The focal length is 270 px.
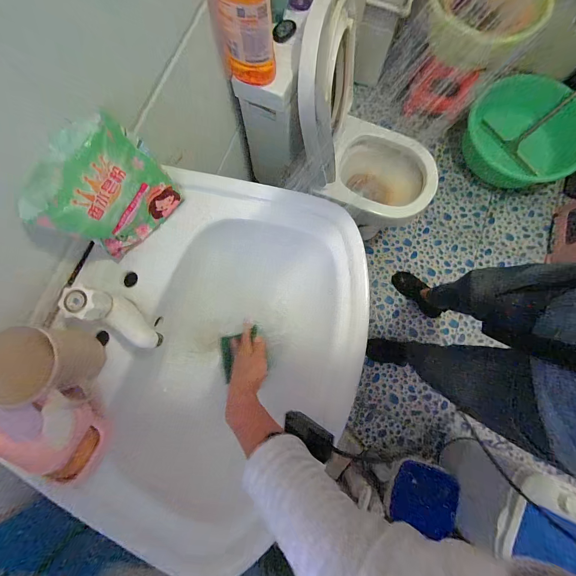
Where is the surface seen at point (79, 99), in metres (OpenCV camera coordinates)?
(-0.416, -0.376, 0.547)

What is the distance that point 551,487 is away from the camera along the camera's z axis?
76.1cm

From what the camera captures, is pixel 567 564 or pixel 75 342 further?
pixel 567 564

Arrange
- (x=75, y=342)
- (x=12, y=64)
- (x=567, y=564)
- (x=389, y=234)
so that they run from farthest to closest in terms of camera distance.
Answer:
(x=389, y=234) > (x=567, y=564) > (x=12, y=64) > (x=75, y=342)

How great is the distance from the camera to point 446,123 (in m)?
1.517

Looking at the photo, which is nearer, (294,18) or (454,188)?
(294,18)

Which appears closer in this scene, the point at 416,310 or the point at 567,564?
the point at 567,564

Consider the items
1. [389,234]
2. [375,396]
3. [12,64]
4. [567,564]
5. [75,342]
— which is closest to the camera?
[75,342]

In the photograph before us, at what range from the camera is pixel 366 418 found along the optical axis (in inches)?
48.22

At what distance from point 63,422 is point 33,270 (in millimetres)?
214

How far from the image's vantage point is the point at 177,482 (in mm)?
410

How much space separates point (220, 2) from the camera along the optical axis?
1.624ft

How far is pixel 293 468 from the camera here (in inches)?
10.48

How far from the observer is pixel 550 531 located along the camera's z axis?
721 mm

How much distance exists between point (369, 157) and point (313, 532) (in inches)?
47.29

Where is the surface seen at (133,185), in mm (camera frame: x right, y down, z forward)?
(-216, -143, 383)

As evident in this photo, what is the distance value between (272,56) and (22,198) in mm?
547

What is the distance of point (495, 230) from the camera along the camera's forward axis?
1.418 metres

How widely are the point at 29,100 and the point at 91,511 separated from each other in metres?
0.695

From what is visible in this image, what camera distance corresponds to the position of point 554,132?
138.1 cm

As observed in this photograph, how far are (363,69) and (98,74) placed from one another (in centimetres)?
138.5

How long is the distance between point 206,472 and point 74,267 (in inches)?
14.93

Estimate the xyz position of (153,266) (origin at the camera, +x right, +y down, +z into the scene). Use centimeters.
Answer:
(-22.7, -3.6, 46.3)
